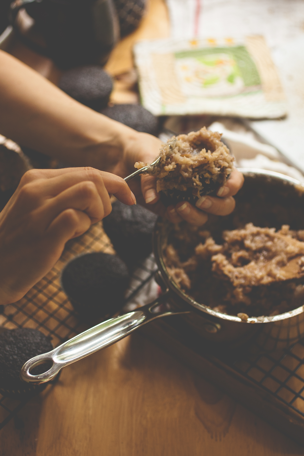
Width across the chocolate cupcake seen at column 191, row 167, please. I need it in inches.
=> About 2.7in, judging by the image.
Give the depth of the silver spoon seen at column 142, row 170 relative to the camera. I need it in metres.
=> Looks like 0.362m.
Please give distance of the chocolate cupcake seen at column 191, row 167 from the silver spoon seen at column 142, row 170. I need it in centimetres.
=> My estimate is 4.1cm.
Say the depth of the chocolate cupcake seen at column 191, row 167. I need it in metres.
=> The chocolate cupcake seen at column 191, row 167 sits about 0.363m away.
